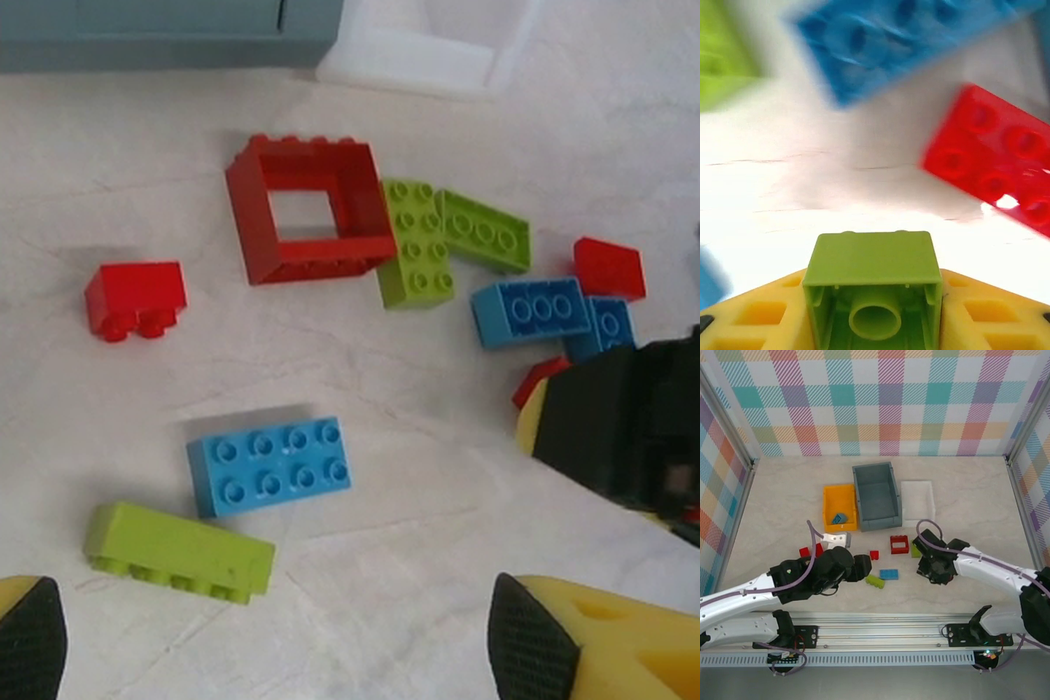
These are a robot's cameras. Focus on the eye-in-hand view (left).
The distance from the fingertips to the blue lego near [270, 464] is 19 cm.
The off-center distance of the small red lego near [133, 299] from the gripper centerline is 5 cm left.
The camera is separated from the small red lego near [133, 299] by 26 cm.
